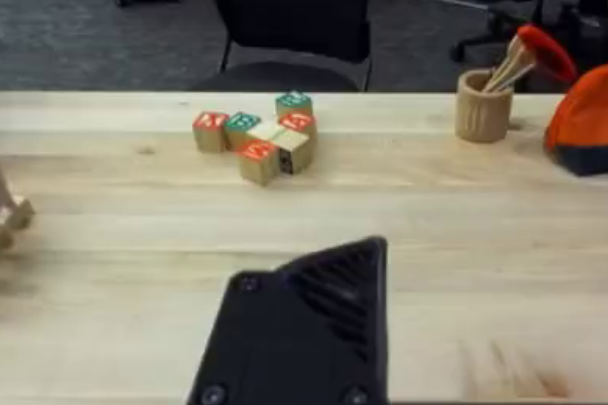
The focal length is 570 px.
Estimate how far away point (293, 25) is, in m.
1.621
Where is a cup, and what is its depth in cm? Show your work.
Position in the image: (480, 108)
Opposite edges: (481, 142), (486, 68)
Apparent span = √((486 − 481)² + (142 − 68)²) = 74 px
Physical span ≈ 8.2 cm
Depth = focal length × physical span ÷ apparent span = 570 × 8.2 ÷ 74 = 63.2 cm
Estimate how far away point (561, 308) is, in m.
0.447
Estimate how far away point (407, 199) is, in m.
0.548
